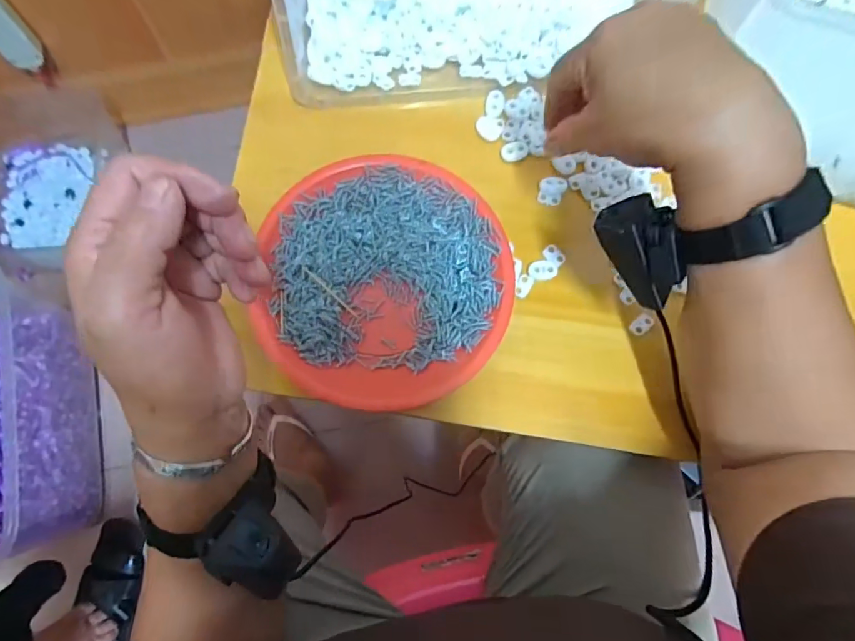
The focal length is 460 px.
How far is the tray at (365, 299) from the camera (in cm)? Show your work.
Opposite edges: (248, 308), (514, 306)
Actual size ≈ 20.6 cm
Size in the image = √((514 − 248)² + (308 − 306)²) = 266 px
Depth = focal length × actual size / size in the image = 460 × 20.6 / 266 = 35.6 cm
